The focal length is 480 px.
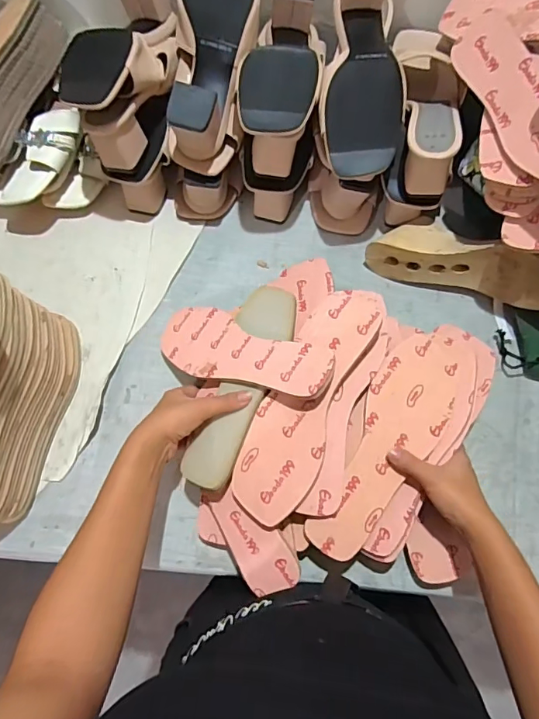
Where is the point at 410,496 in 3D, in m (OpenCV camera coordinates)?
(0.143, 0.139, 0.473)

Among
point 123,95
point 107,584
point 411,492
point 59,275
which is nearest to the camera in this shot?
point 107,584

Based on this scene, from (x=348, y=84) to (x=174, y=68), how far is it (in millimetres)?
216

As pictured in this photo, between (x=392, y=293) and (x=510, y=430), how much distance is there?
22.1 cm

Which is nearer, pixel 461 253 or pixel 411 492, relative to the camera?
pixel 411 492

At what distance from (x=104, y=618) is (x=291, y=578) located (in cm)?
17.8

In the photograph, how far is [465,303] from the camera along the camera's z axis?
24.20 inches

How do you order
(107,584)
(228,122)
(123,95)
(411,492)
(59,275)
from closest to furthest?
(107,584)
(411,492)
(123,95)
(228,122)
(59,275)

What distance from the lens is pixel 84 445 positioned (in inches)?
22.23

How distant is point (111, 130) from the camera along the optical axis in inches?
22.05

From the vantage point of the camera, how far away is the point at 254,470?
476mm

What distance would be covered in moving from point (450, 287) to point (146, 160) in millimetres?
411

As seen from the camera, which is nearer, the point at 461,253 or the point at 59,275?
the point at 461,253

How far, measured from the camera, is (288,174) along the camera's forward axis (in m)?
0.585

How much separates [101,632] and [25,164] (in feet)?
1.873

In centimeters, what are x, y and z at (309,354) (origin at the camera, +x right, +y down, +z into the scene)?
(4.0, -0.4, 47.9)

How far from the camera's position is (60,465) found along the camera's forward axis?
55.7 cm

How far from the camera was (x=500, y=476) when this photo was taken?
1.782ft

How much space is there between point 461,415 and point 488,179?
243mm

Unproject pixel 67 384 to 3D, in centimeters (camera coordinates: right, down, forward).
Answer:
(-23.8, 3.0, 56.8)

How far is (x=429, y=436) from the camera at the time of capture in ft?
1.579

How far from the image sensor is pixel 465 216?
0.658 meters

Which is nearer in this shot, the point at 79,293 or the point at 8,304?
the point at 8,304
